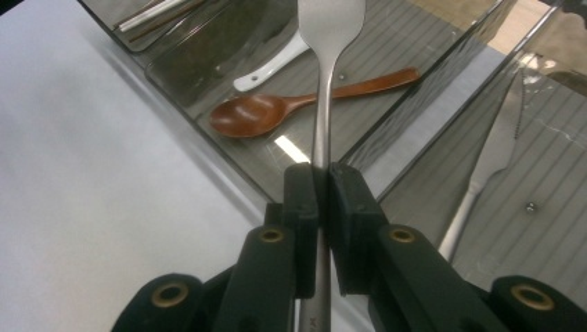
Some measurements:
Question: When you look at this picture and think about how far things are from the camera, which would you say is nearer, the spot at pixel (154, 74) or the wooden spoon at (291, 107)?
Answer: the spot at pixel (154, 74)

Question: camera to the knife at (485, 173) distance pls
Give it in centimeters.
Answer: 22.7 centimeters

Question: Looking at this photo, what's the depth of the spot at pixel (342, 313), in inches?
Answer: 8.2 inches

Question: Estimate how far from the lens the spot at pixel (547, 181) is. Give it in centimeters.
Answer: 22.1 centimeters

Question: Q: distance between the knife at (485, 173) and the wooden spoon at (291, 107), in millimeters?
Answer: 160 millimeters

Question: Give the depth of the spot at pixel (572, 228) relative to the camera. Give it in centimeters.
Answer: 20.8 centimeters

